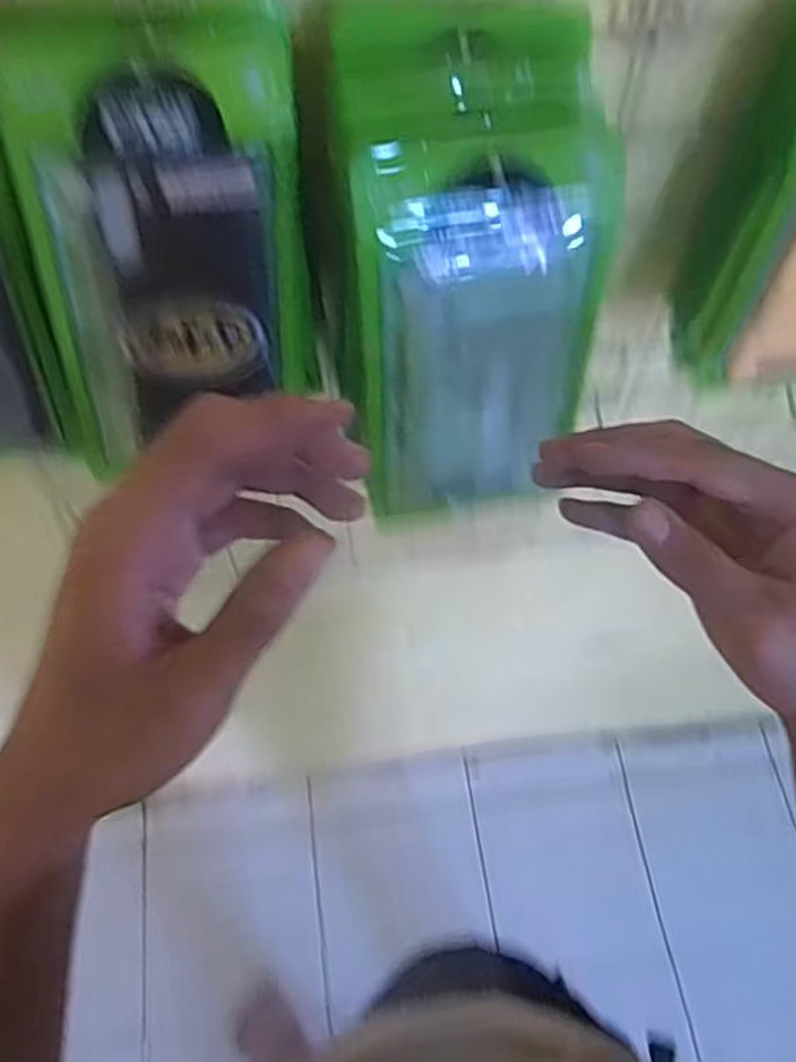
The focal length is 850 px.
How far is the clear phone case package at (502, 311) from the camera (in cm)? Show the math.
Edge pixels: (486, 112), (486, 500)
Real span ≈ 19.0 cm
Span in pixels = 500 − 112 = 388 px
Distance from the camera = focal length × real span ÷ span in pixels = 850 × 19.0 ÷ 388 = 41.6 cm
